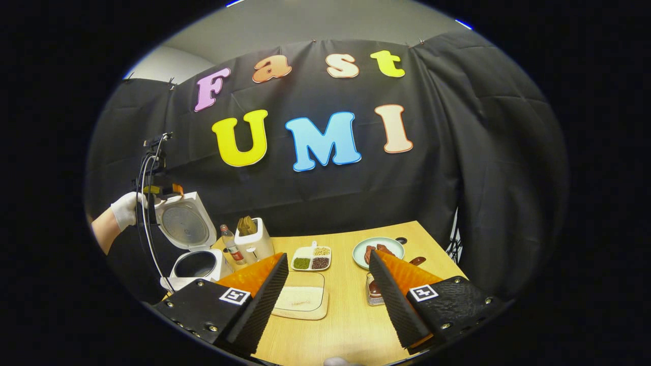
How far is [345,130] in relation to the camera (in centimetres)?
78.3

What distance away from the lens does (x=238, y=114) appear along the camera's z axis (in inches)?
28.50

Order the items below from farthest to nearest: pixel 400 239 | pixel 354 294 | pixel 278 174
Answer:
1. pixel 278 174
2. pixel 400 239
3. pixel 354 294

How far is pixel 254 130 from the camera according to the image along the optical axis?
0.748m

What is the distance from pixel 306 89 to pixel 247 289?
922 mm

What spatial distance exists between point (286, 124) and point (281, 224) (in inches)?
23.98

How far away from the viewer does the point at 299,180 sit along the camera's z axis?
0.828m

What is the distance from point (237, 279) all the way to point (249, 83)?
103.0 centimetres

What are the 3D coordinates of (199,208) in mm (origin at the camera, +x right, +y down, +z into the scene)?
(-416, 80, 413)

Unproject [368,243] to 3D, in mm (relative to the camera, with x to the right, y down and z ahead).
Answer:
(172, 268, 630)

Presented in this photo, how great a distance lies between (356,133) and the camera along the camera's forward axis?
78.6 cm

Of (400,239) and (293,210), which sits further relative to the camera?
(293,210)

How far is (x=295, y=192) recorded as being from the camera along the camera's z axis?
0.841 m

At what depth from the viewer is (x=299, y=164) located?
2.661 feet

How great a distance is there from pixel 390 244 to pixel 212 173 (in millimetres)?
1003

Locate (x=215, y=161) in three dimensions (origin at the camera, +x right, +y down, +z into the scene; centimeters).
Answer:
(-63.0, -15.8, 77.3)

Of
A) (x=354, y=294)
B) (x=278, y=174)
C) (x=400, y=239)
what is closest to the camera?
(x=354, y=294)

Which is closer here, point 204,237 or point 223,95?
point 204,237

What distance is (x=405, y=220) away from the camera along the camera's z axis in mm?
854

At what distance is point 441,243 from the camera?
817mm

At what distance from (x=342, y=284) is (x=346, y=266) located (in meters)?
0.098

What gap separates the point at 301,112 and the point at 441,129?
782 millimetres
